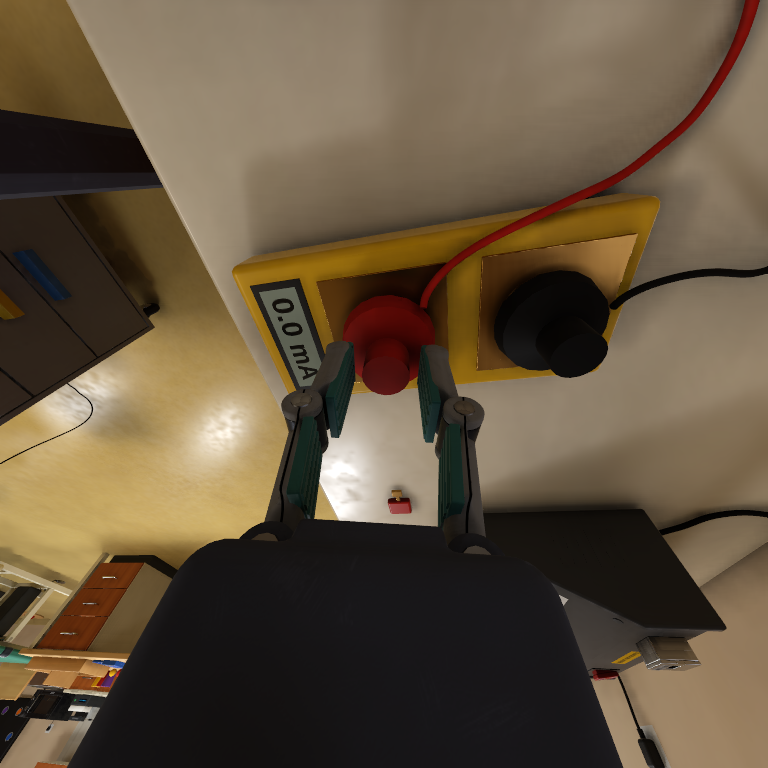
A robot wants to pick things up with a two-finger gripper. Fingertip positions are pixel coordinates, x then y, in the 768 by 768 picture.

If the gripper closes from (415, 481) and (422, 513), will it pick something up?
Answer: No

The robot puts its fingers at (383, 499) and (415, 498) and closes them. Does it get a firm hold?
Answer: Yes

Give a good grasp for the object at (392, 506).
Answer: [[380, 499], [419, 498]]

